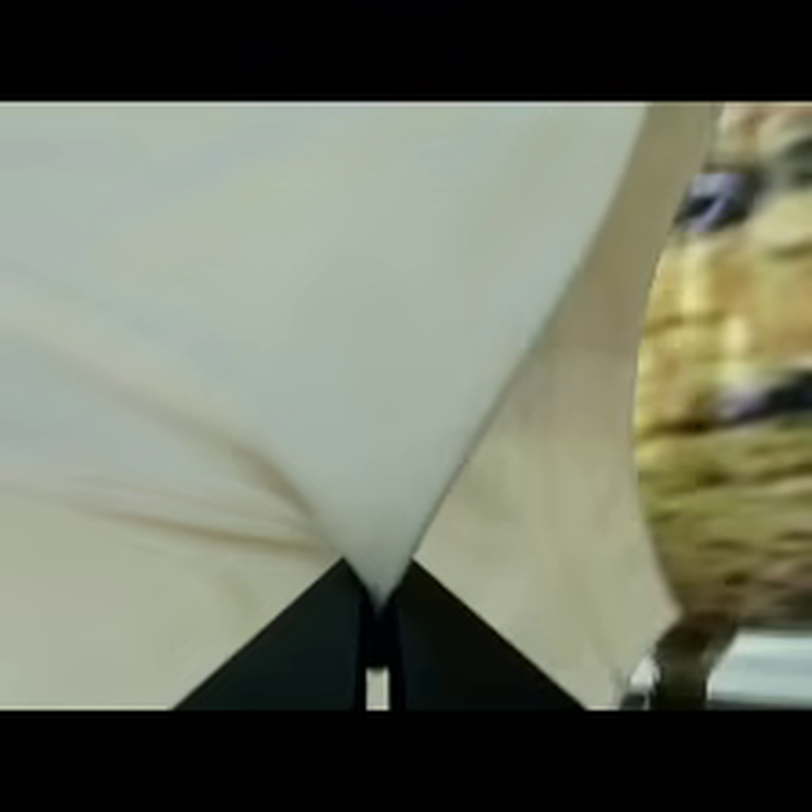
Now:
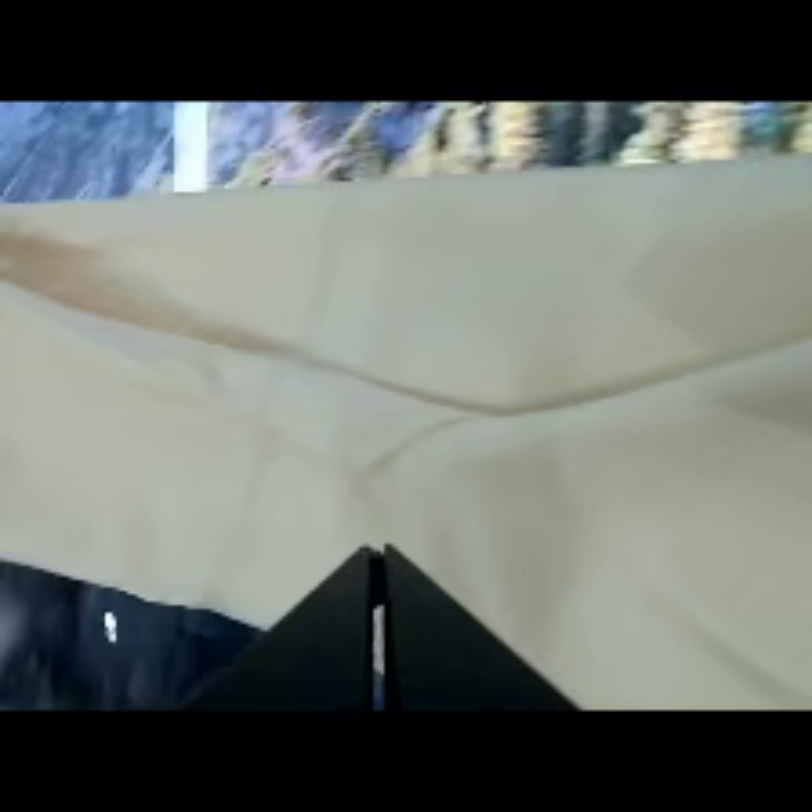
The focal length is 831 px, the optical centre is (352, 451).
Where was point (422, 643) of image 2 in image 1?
on the gripper
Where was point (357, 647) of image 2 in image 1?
on the gripper
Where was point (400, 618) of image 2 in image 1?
on the gripper
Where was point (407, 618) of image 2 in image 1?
on the gripper
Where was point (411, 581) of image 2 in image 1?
on the gripper
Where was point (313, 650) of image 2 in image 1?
on the gripper
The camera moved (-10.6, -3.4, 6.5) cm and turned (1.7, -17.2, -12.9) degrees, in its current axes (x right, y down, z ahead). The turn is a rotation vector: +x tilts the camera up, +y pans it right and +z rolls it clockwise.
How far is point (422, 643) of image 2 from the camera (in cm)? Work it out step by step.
Match in image 1: it moves with the camera, so can't triangulate
Estimated depth: about 12.3 cm
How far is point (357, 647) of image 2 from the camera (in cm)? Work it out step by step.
Match in image 1: it moves with the camera, so can't triangulate
Estimated depth: about 11.8 cm
